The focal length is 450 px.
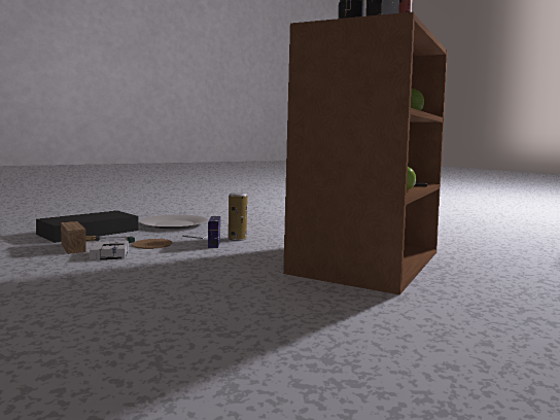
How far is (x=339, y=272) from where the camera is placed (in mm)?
938

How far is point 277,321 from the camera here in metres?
0.754

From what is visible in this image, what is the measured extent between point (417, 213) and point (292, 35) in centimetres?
58.5

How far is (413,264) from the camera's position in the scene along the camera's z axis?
1.049 meters

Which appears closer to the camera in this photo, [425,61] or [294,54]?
[294,54]

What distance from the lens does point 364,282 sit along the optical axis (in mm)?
912

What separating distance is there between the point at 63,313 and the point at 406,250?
31.11 inches

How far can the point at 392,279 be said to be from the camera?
88.1cm

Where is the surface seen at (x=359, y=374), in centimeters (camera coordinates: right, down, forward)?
(10.5, 20.9, 59.1)

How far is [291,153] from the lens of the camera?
95.8 centimetres

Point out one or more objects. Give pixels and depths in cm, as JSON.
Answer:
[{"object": "block", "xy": [73, 237], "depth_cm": 115.0}, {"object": "box", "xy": [109, 250], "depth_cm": 110.3}, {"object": "can", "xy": [237, 216], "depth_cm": 129.3}]

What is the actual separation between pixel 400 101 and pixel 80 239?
83.7cm

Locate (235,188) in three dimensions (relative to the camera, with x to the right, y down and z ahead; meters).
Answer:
(-0.244, -0.123, 2.555)

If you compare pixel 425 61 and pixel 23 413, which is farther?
pixel 425 61

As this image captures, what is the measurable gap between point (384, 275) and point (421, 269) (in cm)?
19.7

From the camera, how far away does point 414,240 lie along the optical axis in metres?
1.215

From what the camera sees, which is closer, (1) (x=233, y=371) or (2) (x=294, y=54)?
(1) (x=233, y=371)

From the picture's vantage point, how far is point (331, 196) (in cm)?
92.3
